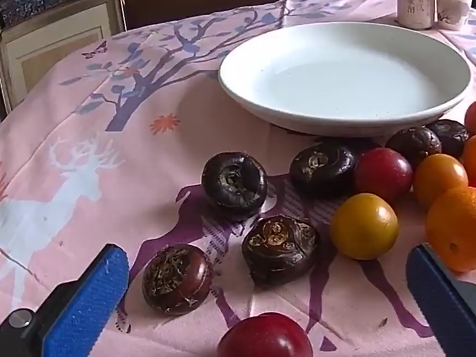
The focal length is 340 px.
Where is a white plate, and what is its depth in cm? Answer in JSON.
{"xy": [344, 78], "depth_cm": 35.1}
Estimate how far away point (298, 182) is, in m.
0.23
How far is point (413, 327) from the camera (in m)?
0.14
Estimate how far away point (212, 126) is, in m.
0.32
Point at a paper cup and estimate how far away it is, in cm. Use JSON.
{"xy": [453, 1], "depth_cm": 43.7}
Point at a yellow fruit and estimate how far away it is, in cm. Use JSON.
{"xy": [364, 226], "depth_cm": 16.7}
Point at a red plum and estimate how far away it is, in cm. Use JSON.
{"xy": [264, 356], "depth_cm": 10.8}
